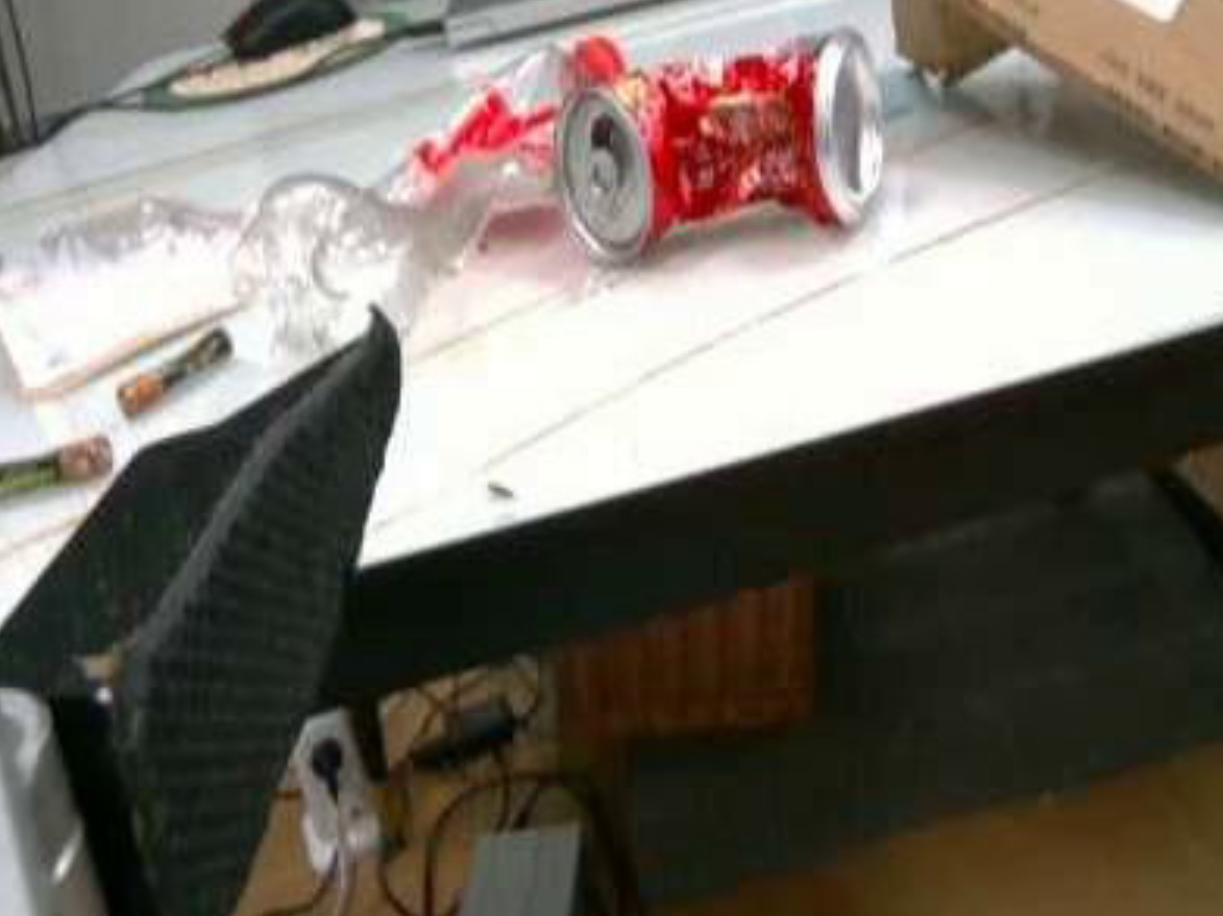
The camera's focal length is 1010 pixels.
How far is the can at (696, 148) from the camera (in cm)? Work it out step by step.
Actual size ≈ 12.9 cm
Edges: (559, 162), (880, 131)
Apparent size = √((880 - 559)² + (162 - 131)²) = 322 px
Depth = focal length × actual size / apparent size = 1010 × 12.9 / 322 = 40.5 cm
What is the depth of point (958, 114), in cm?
48.1
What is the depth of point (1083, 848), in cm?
113.5
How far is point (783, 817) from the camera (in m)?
1.146
